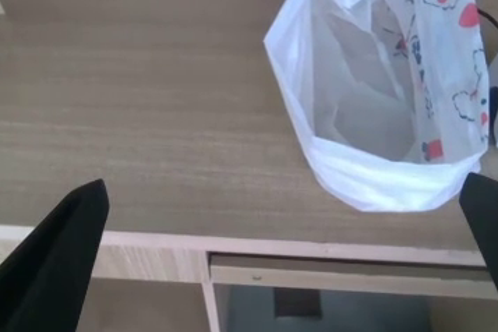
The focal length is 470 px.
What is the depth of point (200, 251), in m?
0.491
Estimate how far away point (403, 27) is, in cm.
53.1
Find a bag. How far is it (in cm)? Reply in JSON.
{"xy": [380, 92], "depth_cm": 52.2}
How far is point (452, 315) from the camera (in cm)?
98.5
